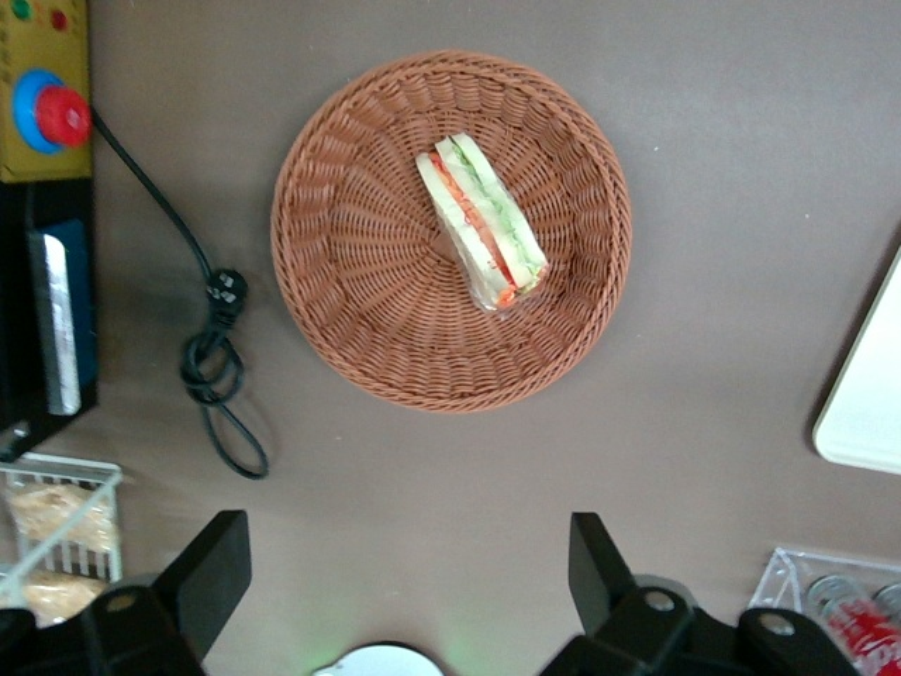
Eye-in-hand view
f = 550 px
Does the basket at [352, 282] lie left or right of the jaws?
left
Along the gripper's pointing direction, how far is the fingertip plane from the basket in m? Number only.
0.352
